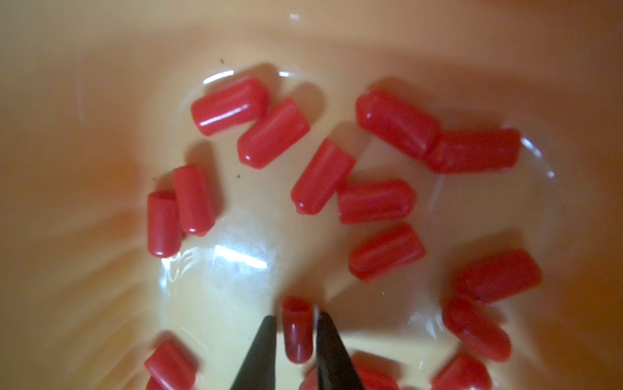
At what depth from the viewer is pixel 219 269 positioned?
0.096 m

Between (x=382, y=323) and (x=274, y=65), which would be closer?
(x=274, y=65)

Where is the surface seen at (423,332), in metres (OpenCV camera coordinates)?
(0.042, 0.049, 0.095)

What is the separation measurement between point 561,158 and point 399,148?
0.145ft

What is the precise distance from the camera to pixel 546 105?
69 millimetres

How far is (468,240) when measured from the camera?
0.083 meters

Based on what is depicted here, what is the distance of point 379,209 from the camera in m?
0.078

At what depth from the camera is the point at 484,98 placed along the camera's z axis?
2.79 inches

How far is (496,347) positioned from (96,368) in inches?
5.56

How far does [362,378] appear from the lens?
9.8 cm

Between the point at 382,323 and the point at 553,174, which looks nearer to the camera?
the point at 553,174

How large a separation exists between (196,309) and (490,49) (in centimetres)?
13.5

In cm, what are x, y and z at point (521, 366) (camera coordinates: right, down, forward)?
(7.8, 5.9, 9.5)

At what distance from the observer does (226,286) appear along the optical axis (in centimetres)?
9.8

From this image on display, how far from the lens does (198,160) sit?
0.273 ft

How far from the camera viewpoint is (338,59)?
71 millimetres

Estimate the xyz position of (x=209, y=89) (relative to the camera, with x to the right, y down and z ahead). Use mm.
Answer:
(-33, -32, 75)

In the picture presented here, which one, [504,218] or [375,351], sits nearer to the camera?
[504,218]

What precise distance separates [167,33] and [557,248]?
13.2 centimetres

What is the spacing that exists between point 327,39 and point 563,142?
71mm

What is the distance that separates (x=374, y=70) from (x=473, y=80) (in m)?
0.028
